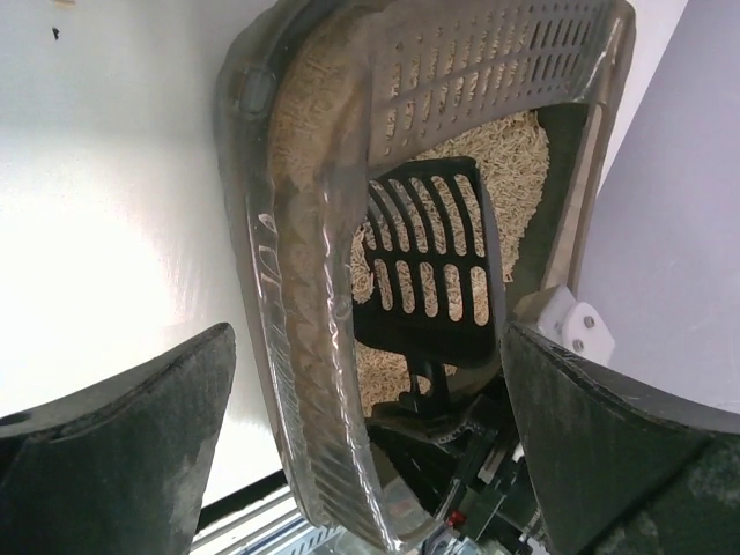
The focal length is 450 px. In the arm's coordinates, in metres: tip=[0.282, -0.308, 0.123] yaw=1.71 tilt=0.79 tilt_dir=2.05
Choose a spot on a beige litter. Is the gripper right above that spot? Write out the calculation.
Beige litter: pixel (507, 147)
Going straight down, the gripper lands at: (318, 299)
Offset right in the image: about 0.194 m
Offset up in the image: about -0.005 m (measured parallel to the ground, though from here the point appears above the landing spot)
Image right, in the arm's axes = (cos(yaw), sin(yaw)) = (cos(1.71), sin(1.71)) = (-0.139, 0.990)
Image up, in the arm's axes = (-sin(yaw), cos(yaw)) = (-0.990, -0.139)
Move = offset right * image right + offset up * image up = 0.194 * (-0.139, 0.990) + (-0.005) * (-0.990, -0.139) = (-0.022, 0.193) m
Goal = tip + move = (0.282, -0.308) + (-0.022, 0.193) = (0.260, -0.115) m
Length of the move = sqrt((-0.022)^2 + 0.193^2) = 0.194 m
Lined up (within 0.02 m)? 0.194 >= 0.02, so no
